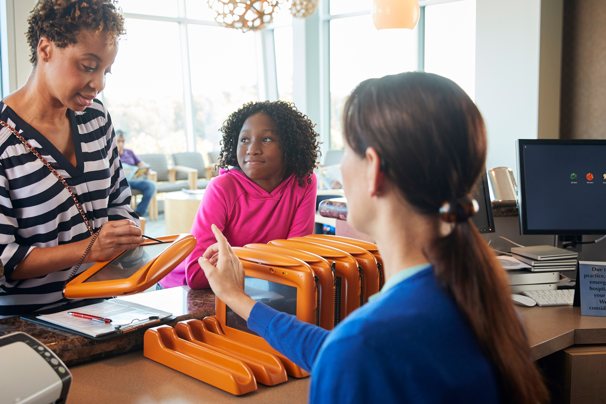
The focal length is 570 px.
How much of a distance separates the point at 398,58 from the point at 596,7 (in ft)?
9.95

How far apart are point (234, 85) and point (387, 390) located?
9.18 metres

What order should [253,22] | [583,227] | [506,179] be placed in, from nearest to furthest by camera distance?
[583,227]
[506,179]
[253,22]

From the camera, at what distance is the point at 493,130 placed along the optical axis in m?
6.25

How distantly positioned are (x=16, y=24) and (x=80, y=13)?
2.42 metres

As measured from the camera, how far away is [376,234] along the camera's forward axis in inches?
33.0

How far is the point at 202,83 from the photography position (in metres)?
9.06

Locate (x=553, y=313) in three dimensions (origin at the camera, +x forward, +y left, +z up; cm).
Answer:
(196, -83, -37)

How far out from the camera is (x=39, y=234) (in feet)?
4.95

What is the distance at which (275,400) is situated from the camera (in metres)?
1.16

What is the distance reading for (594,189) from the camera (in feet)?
7.14

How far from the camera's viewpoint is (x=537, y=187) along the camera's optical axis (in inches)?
84.8

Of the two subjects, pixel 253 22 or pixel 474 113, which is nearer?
pixel 474 113

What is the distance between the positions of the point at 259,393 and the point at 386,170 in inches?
25.2

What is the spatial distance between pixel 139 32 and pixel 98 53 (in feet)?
23.8

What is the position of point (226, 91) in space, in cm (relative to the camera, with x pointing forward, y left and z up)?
(938, 128, 184)

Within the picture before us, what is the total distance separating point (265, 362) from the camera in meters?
1.27

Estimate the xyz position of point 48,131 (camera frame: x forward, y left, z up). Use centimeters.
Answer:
(158, 73, 20)

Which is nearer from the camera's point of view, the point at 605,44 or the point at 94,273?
the point at 94,273

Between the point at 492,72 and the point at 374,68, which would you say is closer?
the point at 492,72

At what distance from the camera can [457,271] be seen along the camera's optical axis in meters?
0.74

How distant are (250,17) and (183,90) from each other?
499 cm

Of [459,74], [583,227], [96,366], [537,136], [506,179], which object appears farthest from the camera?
[459,74]
